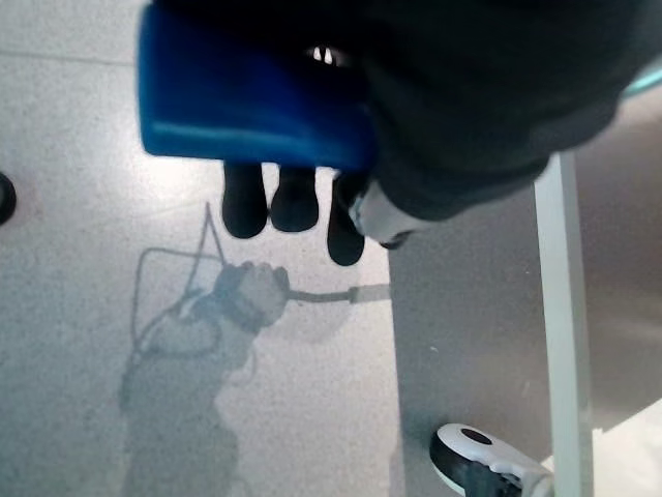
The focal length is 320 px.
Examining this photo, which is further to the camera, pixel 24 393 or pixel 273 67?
pixel 24 393

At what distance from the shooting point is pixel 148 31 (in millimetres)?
68

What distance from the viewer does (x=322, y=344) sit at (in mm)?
439

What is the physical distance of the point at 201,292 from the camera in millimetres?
389

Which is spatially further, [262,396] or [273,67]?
[262,396]

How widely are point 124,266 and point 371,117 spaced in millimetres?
377

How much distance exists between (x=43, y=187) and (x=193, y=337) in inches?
8.73

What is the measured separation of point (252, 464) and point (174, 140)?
0.431 m

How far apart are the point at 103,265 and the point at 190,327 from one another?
114 millimetres

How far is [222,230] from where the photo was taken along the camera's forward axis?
15.81 inches

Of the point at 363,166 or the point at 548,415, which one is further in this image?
the point at 548,415

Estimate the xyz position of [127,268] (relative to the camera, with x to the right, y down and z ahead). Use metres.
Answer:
(-0.234, 0.001, 0.364)

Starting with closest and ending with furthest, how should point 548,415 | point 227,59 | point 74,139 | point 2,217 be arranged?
point 227,59 → point 2,217 → point 74,139 → point 548,415

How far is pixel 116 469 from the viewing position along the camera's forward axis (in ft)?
1.155

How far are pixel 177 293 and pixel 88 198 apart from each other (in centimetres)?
13.8

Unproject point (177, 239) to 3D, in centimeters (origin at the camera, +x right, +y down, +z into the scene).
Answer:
(-18.8, -3.3, 38.3)

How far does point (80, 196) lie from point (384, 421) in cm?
47.4

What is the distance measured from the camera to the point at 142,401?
0.363 metres

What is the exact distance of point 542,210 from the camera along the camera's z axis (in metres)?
0.388

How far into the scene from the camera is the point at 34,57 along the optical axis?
0.340m

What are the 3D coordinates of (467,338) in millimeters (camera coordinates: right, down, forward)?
(214, 115, 525)

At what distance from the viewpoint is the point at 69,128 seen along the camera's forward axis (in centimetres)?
35.0

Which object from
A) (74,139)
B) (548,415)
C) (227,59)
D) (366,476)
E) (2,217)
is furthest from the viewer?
(548,415)
